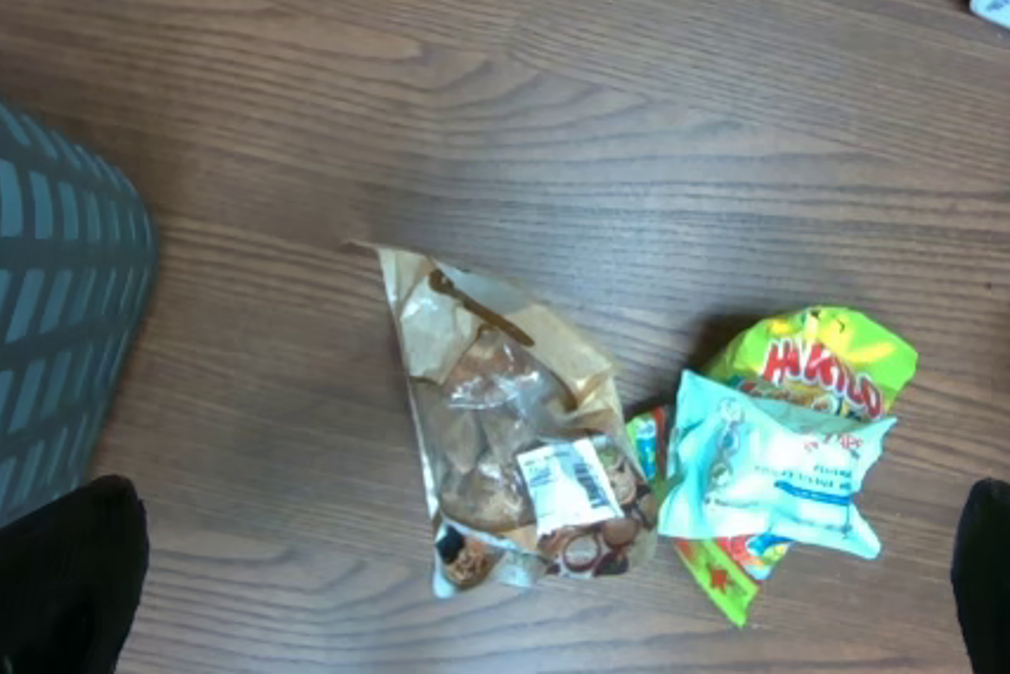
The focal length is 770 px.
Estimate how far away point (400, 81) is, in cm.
42.7
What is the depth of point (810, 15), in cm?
45.1
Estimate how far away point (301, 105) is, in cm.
42.2
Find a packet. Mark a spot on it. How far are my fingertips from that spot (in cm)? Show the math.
Where the fingertips would meet: at (532, 522), depth ~ 9.5 cm
Packet: at (540, 493), depth ~ 36.8 cm
Forward = object depth - fingertip depth = 36.8 - 9.5 = 27.3 cm
Right of the fingertips ~ 0.1 cm
Down from the fingertips ~ 8.2 cm
Total distance = sqrt(forward**2 + right**2 + down**2) = sqrt(27.3**2 + 0.1**2 + 8.2**2) = 28.5 cm
